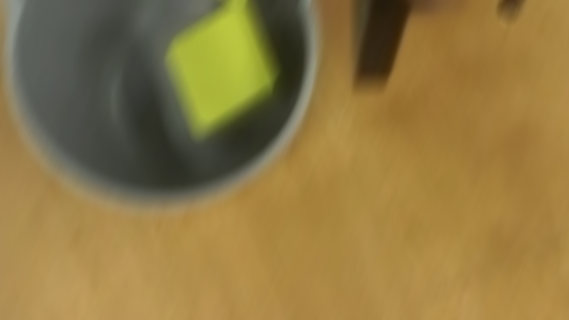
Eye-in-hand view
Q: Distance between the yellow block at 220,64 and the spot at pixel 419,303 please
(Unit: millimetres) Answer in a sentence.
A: The distance is about 102 millimeters.
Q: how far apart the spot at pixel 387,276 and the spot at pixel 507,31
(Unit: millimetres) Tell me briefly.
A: Just about 93 millimeters.
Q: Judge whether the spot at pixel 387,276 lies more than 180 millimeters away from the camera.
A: yes
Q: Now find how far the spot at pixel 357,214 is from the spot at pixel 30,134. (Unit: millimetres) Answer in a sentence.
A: My estimate is 107 millimeters.
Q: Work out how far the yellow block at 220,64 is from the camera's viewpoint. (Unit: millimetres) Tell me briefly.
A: Somewhere near 228 millimeters.
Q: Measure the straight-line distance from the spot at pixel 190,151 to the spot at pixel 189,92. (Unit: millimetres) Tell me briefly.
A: Somewhere around 23 millimeters.
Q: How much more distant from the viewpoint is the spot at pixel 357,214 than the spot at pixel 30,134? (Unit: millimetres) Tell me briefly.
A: Something like 46 millimeters.
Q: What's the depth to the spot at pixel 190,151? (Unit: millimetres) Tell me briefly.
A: Maybe 242 millimeters.
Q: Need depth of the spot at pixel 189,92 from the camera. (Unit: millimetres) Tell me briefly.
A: Close to 228 millimeters.
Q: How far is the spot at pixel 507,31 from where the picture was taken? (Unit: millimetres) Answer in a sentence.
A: I'd say 242 millimeters.
